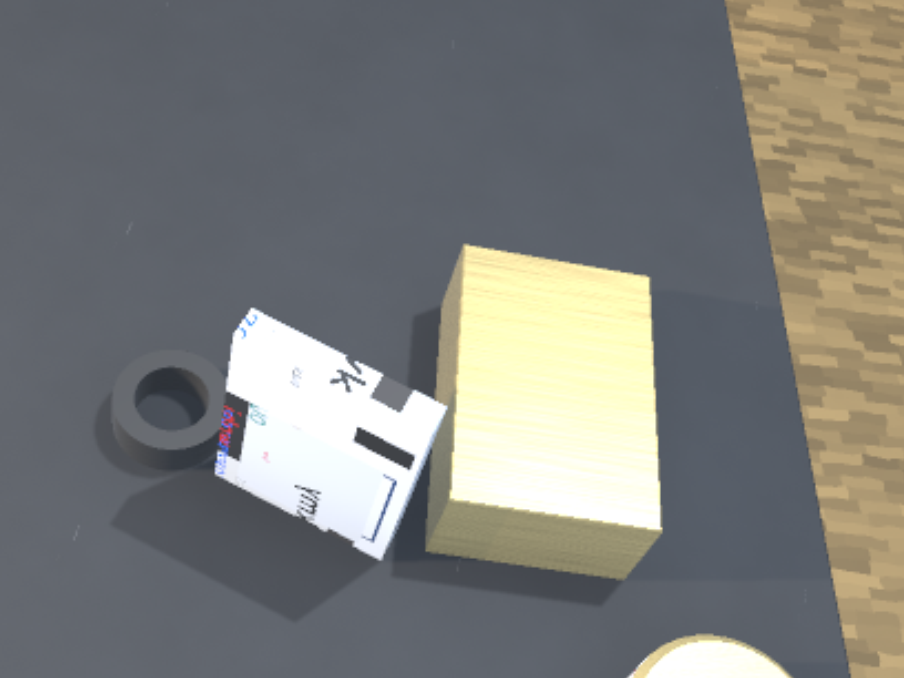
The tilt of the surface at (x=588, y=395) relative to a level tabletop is 0°.
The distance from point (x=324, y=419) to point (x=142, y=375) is 11 cm.
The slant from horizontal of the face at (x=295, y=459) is 90°.
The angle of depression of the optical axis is 54°.
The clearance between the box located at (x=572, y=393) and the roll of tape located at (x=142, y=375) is 9 cm.
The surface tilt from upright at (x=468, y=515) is 1°.
